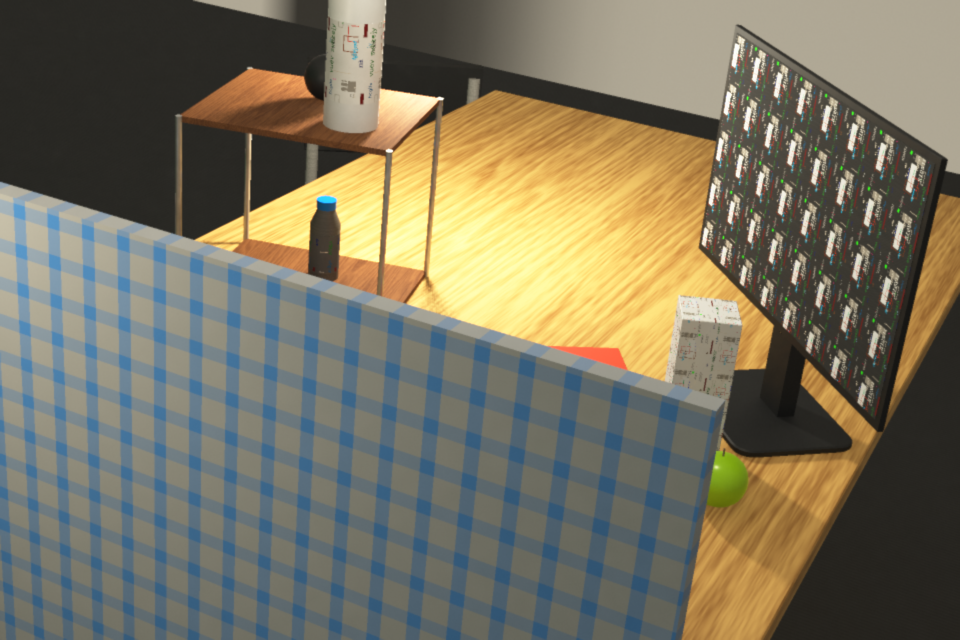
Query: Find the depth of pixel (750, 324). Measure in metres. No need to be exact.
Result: 2.3m.
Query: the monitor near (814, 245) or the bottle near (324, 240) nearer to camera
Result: The monitor.
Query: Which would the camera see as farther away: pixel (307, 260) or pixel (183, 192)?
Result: Pixel (183, 192).
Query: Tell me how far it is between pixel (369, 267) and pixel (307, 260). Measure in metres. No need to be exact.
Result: 0.1m.
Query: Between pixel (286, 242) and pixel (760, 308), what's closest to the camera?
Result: Pixel (760, 308).
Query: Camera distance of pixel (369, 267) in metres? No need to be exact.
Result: 2.3m.
